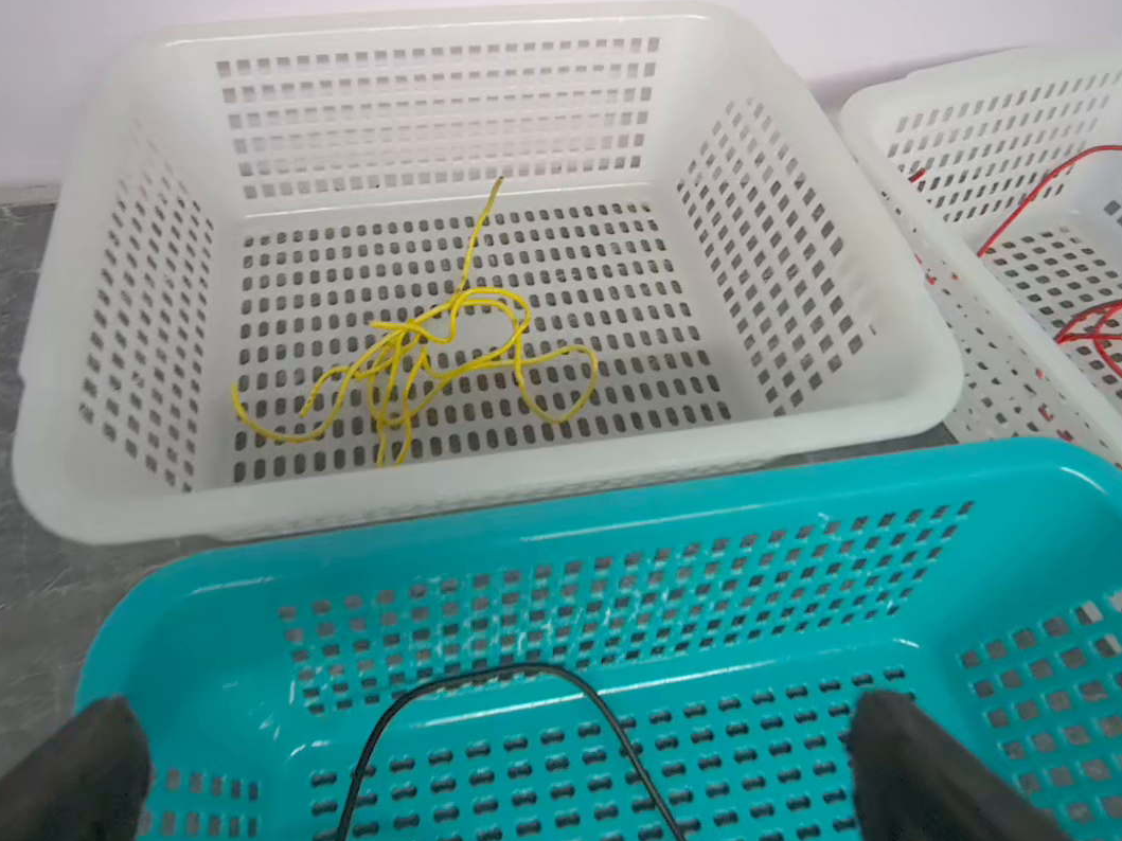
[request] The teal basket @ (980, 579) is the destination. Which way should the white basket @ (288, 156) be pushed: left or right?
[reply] right
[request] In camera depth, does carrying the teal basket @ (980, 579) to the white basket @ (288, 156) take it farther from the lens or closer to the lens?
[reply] farther
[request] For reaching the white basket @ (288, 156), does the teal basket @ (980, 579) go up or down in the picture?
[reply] up
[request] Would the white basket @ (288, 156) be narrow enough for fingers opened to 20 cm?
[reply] no
